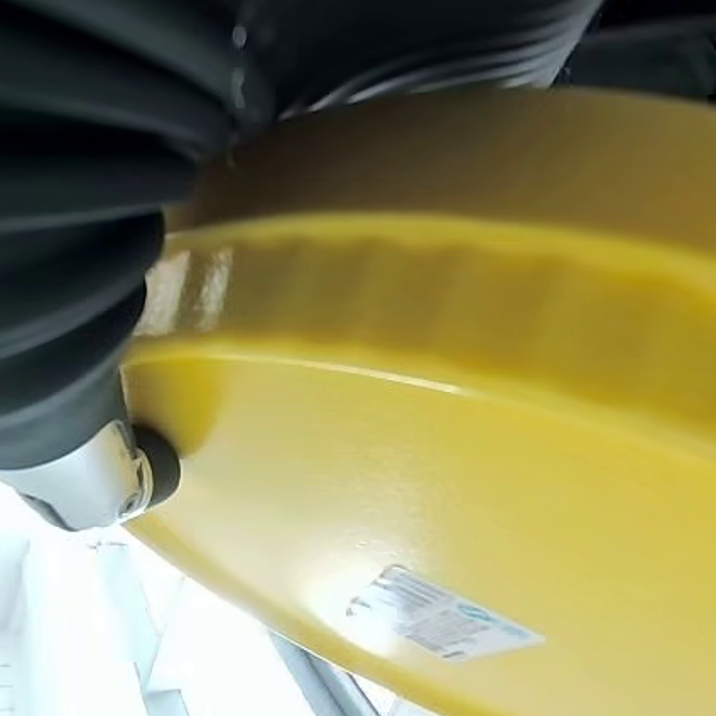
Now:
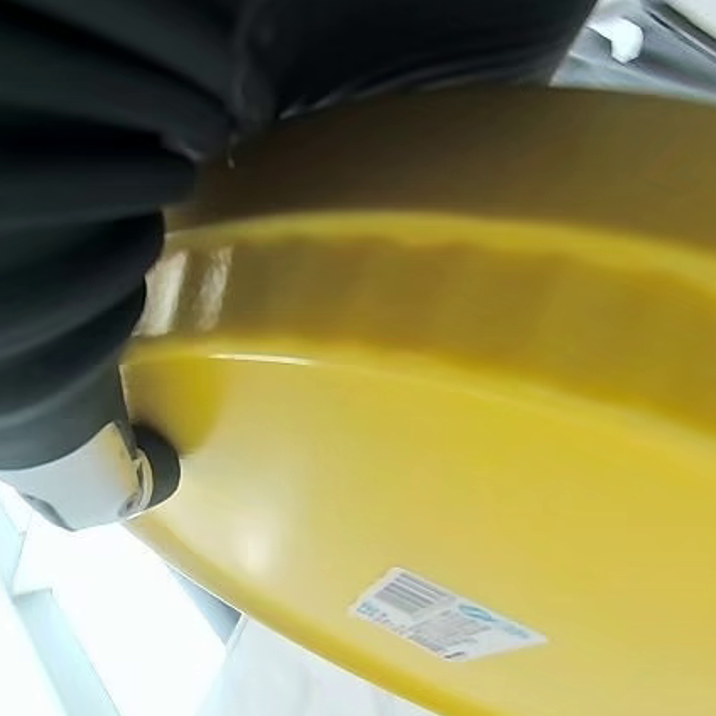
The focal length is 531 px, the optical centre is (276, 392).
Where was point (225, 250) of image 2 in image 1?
moved
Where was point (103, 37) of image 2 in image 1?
on the gripper
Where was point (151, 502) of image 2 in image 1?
on the gripper
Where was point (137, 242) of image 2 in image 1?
on the gripper
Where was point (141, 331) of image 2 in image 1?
on the gripper
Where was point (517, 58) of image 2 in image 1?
on the gripper
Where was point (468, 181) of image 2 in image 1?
on the gripper
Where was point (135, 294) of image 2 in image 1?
on the gripper
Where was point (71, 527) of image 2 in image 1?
on the gripper
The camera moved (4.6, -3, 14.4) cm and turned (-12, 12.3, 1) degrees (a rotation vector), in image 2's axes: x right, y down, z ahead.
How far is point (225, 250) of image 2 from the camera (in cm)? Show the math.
In image 1: it moved, so can't triangulate
Depth ~ 7.5 cm
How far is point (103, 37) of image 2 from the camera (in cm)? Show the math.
In image 1: it moves with the camera, so can't triangulate
Depth ~ 4.7 cm
